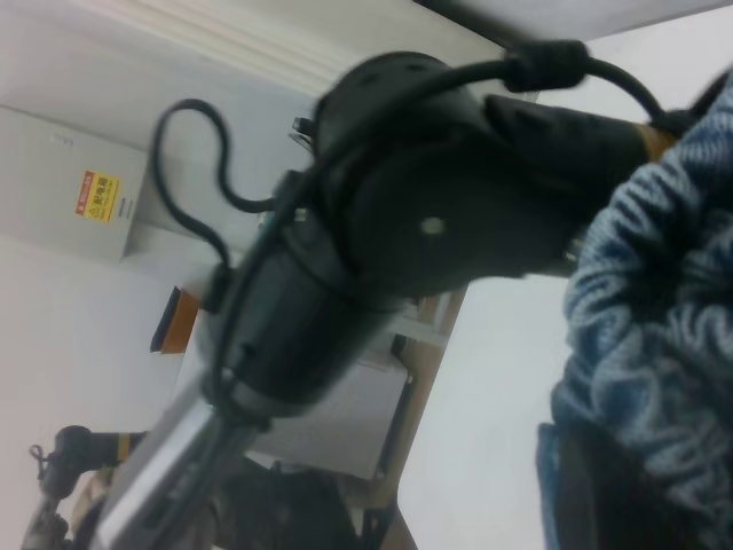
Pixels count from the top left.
> Depth reading at the yellow label?
Depth: 2.9 m.
